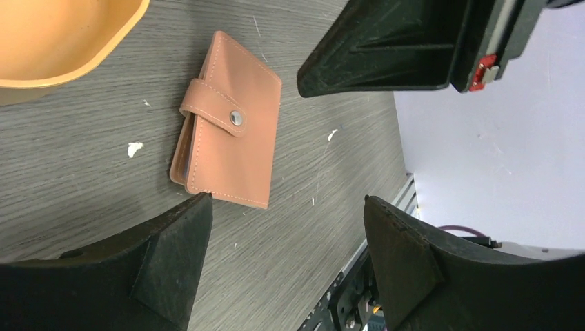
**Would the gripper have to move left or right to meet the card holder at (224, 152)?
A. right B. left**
B

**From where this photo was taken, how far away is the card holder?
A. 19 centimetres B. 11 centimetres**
A

